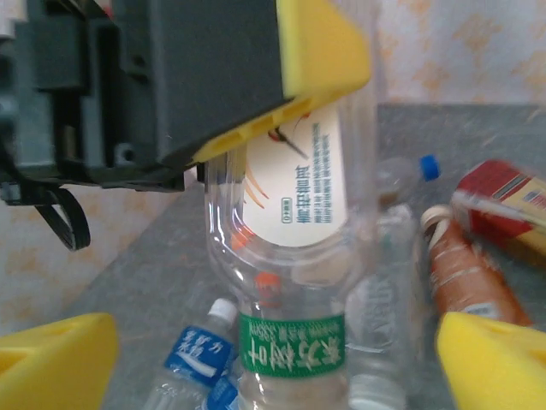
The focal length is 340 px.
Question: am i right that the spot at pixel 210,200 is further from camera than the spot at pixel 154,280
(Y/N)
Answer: N

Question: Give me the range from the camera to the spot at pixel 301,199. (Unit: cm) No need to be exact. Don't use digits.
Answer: Ten centimetres

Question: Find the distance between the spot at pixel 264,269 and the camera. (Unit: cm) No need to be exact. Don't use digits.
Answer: Eleven centimetres

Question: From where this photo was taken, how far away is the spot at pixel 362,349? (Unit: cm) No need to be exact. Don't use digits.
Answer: Twenty-five centimetres

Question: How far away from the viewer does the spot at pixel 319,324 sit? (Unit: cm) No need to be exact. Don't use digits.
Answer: Eleven centimetres

